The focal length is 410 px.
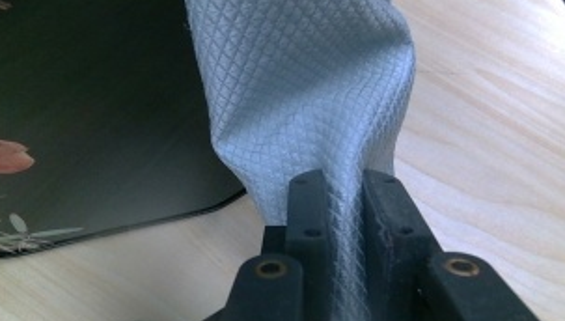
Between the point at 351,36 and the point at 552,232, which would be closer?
the point at 351,36

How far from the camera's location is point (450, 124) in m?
0.213

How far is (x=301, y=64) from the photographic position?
10.3 cm

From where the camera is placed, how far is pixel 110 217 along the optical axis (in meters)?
0.181

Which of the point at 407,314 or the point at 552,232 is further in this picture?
the point at 552,232

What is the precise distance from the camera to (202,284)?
0.190m

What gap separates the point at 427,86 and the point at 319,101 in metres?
0.134

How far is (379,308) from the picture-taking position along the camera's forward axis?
7.8cm

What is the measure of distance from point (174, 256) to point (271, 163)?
0.109m

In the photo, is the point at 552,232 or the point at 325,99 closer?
the point at 325,99

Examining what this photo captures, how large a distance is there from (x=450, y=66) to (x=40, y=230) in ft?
0.716

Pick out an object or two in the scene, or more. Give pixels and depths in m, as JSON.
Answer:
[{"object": "grey cloth", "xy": [306, 77], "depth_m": 0.108}]

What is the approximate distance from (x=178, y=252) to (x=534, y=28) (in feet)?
0.767

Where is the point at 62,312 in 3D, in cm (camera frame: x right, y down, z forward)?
(-10.1, 7.0, 18.7)

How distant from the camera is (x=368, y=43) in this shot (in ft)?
0.333

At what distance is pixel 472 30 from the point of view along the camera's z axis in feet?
0.759

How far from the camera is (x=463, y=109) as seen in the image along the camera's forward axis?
0.709 feet

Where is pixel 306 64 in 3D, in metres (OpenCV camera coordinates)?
(0.006, -0.024, 0.104)
